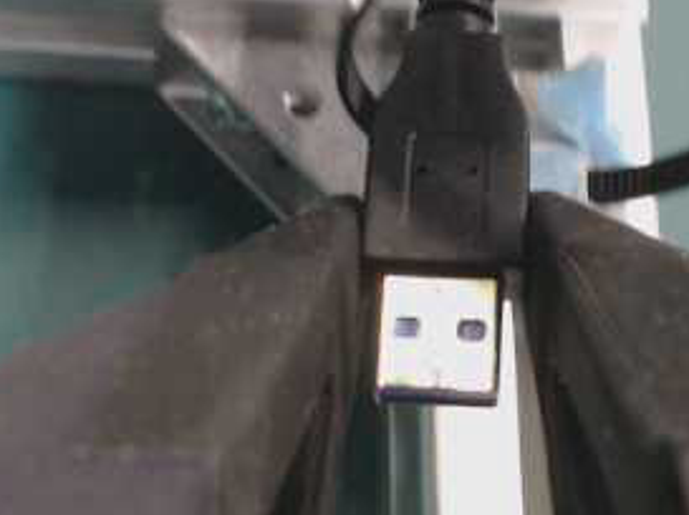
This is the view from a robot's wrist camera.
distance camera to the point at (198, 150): 214 millimetres
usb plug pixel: (440, 230)
